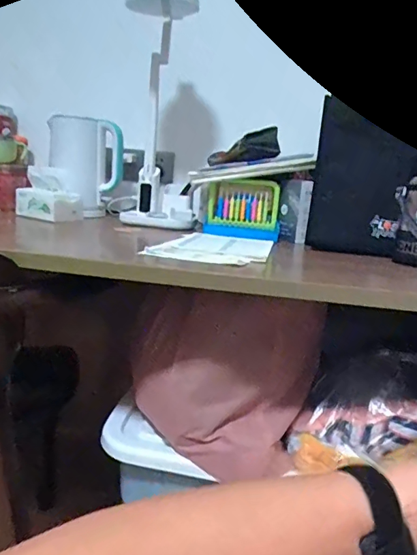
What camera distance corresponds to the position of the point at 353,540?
270 mm

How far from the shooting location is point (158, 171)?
3.854 ft

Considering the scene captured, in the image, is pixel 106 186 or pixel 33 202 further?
pixel 106 186

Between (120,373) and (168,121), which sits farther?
(168,121)

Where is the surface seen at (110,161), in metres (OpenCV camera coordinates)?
(-0.257, -0.306, 1.198)

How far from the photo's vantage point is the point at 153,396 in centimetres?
79.0

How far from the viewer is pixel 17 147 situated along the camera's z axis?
1.201 meters

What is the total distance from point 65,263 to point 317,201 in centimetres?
56.0

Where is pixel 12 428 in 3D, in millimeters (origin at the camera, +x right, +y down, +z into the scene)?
(-414, 320, 970)

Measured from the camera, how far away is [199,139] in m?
1.390

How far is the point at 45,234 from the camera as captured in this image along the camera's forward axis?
1.045 meters

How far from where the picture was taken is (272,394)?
0.812 m

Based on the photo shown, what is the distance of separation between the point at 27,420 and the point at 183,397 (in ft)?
1.381

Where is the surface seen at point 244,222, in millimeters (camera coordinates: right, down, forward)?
(83, -128, 1060)

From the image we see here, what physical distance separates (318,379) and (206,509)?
643mm

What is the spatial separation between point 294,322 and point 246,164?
0.404 meters

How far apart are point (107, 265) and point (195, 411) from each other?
0.963 feet

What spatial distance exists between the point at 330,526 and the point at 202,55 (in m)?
1.226

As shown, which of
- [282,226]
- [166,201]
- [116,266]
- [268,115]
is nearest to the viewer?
[116,266]

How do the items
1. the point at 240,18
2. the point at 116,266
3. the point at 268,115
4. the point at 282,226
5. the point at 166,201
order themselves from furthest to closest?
the point at 268,115, the point at 240,18, the point at 166,201, the point at 282,226, the point at 116,266

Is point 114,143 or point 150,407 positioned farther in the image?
point 114,143

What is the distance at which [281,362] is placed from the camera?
0.808m

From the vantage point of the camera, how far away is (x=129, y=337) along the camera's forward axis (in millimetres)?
1034
